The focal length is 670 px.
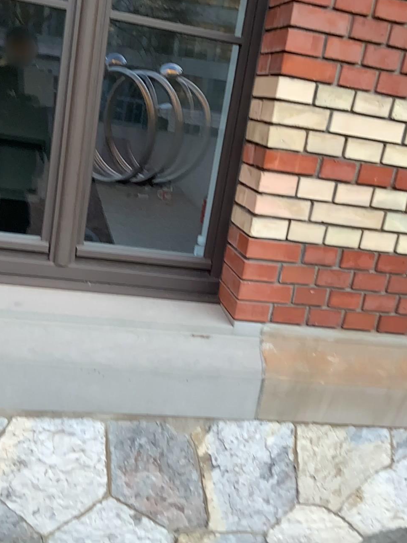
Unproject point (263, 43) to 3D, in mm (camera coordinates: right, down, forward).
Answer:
(194, -735, 2144)

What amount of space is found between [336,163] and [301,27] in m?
0.43

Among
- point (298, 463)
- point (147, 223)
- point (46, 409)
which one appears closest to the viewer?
point (46, 409)

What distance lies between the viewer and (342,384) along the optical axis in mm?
2266

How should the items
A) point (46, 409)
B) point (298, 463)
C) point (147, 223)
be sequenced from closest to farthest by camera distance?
point (46, 409)
point (298, 463)
point (147, 223)

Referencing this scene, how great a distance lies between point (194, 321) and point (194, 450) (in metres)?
0.42

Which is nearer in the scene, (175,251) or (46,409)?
(46,409)

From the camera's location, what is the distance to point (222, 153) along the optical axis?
2.29 metres

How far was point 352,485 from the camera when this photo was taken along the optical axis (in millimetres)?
2374

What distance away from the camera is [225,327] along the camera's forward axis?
87.2 inches

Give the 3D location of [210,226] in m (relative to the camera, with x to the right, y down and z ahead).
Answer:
(0.02, -0.16, 2.39)

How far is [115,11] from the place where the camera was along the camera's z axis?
7.10ft

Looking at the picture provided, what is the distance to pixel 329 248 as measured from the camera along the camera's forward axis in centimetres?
220

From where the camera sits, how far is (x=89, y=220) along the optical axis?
232 centimetres

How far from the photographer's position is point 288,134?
209 centimetres

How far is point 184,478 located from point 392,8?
1627 mm

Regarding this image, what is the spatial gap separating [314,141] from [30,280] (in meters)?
1.03

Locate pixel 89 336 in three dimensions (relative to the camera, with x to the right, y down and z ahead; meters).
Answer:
(-0.35, 0.20, 2.06)

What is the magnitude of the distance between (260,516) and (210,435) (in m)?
0.39

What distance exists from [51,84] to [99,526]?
144 centimetres

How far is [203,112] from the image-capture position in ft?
8.68
